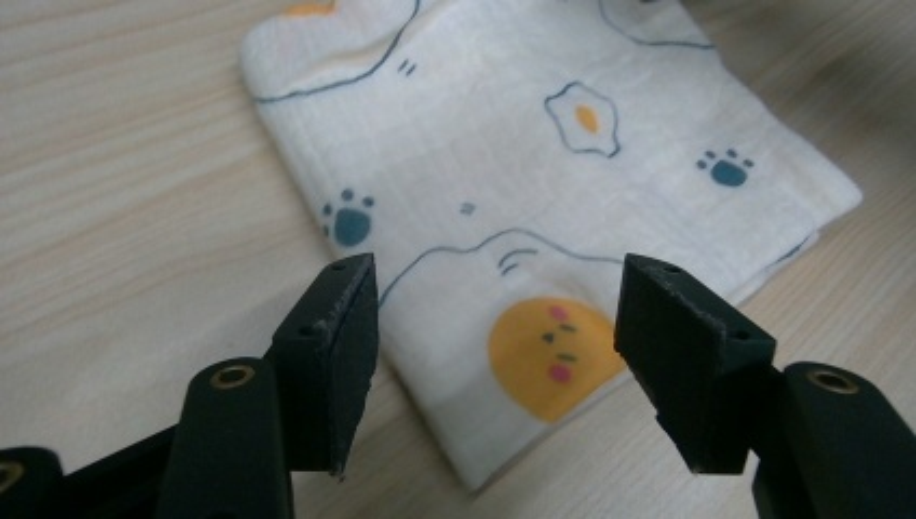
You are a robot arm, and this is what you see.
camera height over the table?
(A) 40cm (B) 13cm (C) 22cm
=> (B) 13cm
